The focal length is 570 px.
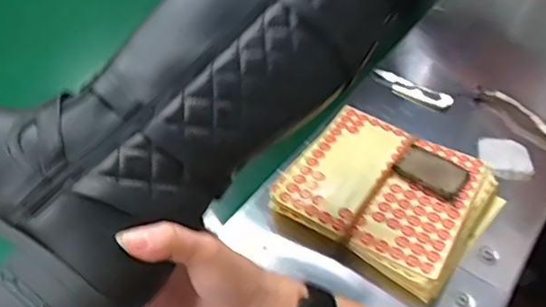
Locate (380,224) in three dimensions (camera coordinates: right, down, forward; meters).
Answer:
(0.099, 0.066, 0.561)

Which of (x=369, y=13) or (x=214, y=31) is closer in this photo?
(x=214, y=31)

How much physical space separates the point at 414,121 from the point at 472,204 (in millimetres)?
155

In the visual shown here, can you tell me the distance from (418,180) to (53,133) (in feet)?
1.227

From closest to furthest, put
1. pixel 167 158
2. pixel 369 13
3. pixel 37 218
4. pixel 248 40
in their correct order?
pixel 37 218 → pixel 167 158 → pixel 248 40 → pixel 369 13

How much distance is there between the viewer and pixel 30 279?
0.325m

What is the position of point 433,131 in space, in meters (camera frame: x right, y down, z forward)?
(0.192, -0.028, 0.725)

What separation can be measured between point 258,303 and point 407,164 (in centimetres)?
28.5

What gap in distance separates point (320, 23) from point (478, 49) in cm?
64.2

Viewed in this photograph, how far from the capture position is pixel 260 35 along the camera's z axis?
1.386ft

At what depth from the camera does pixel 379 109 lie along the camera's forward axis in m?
0.719

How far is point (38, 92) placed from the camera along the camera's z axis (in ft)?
4.265

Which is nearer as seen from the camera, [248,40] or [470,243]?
[248,40]

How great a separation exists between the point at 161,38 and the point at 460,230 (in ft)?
1.131

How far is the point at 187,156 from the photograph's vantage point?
0.378 meters

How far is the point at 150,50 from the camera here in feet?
1.298

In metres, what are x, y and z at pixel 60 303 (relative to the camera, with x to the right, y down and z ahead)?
(-0.124, 0.087, 0.325)

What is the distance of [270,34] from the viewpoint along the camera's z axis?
1.390 feet

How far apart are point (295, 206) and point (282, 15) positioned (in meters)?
0.206

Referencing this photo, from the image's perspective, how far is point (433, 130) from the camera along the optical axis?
72.6 cm

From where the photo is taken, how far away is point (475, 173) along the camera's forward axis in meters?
0.622

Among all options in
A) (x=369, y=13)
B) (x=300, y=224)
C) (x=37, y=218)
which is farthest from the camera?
(x=300, y=224)

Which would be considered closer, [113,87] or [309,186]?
[113,87]
